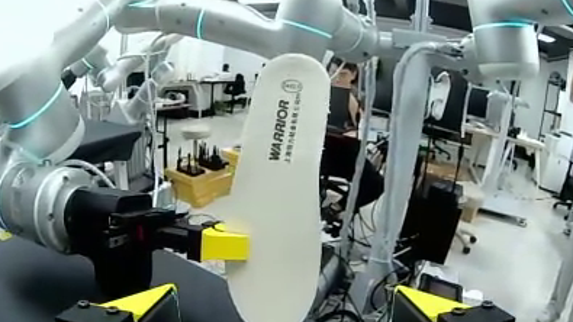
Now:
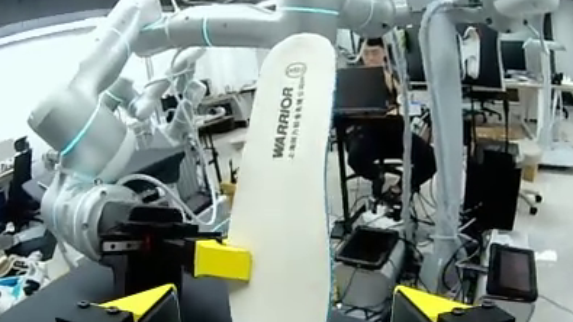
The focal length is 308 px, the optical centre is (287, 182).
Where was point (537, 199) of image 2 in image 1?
[472, 240]
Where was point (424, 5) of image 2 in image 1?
[407, 43]
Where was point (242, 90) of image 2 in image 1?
[203, 81]
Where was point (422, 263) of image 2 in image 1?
[353, 281]
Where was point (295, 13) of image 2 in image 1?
[292, 28]
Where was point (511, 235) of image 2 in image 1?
[442, 269]
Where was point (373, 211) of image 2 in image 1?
hidden
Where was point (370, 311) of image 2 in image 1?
hidden
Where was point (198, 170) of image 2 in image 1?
[147, 152]
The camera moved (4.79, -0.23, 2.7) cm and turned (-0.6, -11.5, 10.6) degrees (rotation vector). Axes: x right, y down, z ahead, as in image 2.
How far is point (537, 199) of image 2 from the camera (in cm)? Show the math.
In image 1: (472, 240)
Lens distortion: too large to triangulate
Depth by eye ≈ 175.9 cm
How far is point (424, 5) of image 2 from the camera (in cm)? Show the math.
In image 1: (407, 43)
Lens distortion: too large to triangulate
Depth by eye ≈ 72.8 cm
